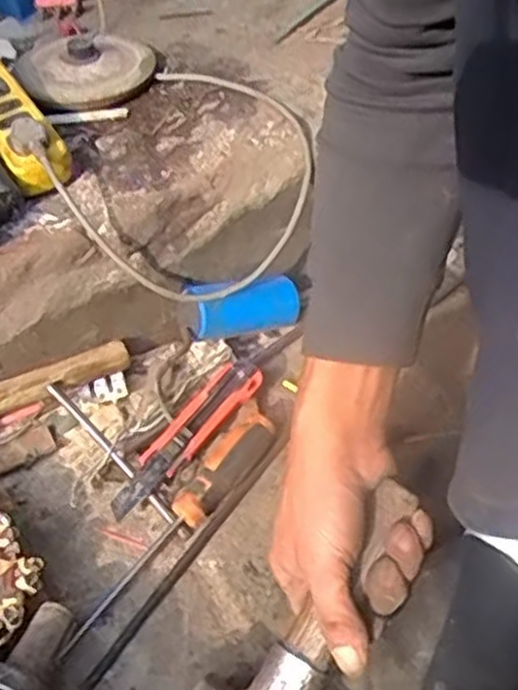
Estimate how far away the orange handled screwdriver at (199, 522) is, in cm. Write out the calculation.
Edges: (257, 404), (61, 657)
Real size across the line of sight ≈ 24.5 cm
Size in the image = sqrt((257 - 61)^2 + (657 - 404)^2) = 320 px
Focal length ≈ 770 px
Distance from the camera = focal length * real size / size in the image = 770 * 24.5 / 320 = 59.0 cm
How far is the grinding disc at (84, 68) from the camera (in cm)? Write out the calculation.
Edges: (16, 78), (157, 60)
Real size across the line of sight ≈ 14.5 cm
Size in the image = sqrt((157 - 16)^2 + (78 - 60)^2) = 142 px
Distance from the camera = focal length * real size / size in the image = 770 * 14.5 / 142 = 78.6 cm
